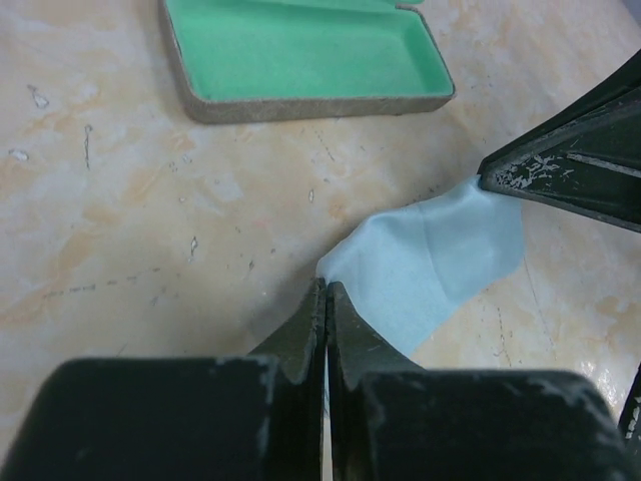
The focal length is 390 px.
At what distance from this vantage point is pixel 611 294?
27.5 cm

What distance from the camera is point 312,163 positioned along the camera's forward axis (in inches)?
7.69

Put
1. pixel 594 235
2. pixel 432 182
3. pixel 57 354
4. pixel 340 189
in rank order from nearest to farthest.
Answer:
pixel 57 354
pixel 340 189
pixel 432 182
pixel 594 235

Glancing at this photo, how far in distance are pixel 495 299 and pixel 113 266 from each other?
0.636 ft

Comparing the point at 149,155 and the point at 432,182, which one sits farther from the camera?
the point at 432,182

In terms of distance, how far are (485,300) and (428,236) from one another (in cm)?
6.1

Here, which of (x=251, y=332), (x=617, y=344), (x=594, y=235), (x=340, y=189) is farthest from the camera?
(x=594, y=235)

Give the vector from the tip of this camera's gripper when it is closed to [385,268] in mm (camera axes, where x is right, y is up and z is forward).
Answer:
(26, 7, 30)

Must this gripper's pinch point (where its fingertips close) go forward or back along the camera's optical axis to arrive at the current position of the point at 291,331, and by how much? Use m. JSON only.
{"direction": "back", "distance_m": 0.054}

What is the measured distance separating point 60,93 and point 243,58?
0.270ft

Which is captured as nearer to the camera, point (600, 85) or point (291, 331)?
point (291, 331)

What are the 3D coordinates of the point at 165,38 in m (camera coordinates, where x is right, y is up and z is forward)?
(-0.074, 0.094, 0.180)

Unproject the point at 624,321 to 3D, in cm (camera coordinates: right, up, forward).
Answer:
(21.1, -5.6, 27.2)

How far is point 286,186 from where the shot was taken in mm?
185

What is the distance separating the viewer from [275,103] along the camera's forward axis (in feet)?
0.582

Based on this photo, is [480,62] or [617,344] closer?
[617,344]

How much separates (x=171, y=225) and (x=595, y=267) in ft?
0.926

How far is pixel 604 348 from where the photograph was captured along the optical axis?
0.254 meters

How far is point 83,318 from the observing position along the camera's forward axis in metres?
0.134

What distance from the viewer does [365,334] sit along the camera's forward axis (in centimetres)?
9.3

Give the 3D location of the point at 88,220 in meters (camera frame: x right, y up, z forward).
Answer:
(-0.088, 0.007, 0.143)

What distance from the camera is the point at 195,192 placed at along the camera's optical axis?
0.165 metres

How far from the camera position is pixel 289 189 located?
185 millimetres

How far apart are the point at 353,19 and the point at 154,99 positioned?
129 mm

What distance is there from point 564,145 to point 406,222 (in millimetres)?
75

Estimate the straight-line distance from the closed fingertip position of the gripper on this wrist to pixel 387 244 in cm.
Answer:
4.6

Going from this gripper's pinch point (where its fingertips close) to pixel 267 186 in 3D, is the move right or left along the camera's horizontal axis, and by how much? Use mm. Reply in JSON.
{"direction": "left", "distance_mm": 28}
